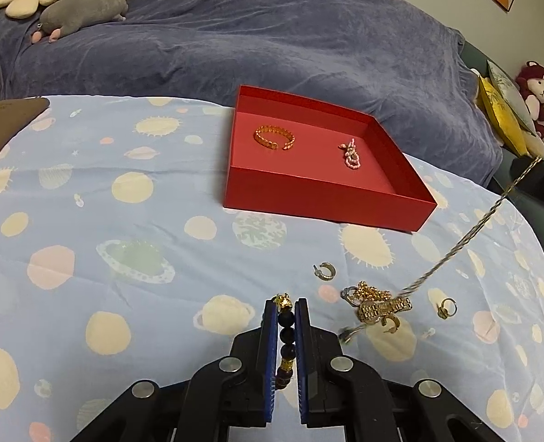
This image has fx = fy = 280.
**Question:** I'd like to know which is nearer the camera: pixel x=143, y=320 or pixel x=314, y=279. Tell me briefly.
**Answer:** Going with pixel x=143, y=320.

**Question:** Depth to pixel x=441, y=212, please. Give it in cm. Answer in a sentence.
**Answer:** I'd estimate 39.9 cm.

**Question:** Which is more close to camera, pixel x=233, y=82 or pixel x=269, y=369? Tell me briefly.
**Answer:** Pixel x=269, y=369, by the look of it.

